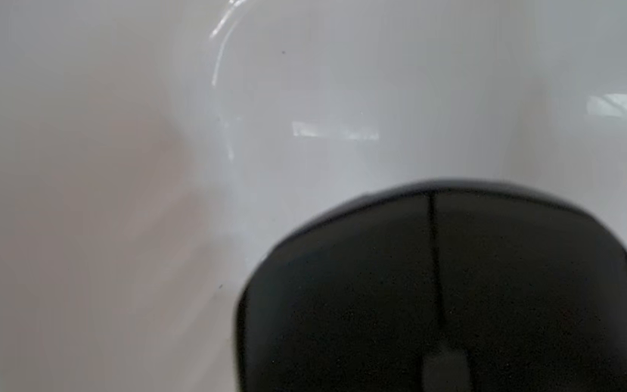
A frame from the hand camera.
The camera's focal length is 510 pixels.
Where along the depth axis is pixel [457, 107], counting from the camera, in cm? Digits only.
12
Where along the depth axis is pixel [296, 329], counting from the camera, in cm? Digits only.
7
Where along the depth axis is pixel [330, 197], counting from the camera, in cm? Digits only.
15
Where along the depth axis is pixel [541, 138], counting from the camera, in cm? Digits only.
12
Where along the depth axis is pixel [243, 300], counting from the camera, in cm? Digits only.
7
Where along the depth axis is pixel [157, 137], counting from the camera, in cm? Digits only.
14
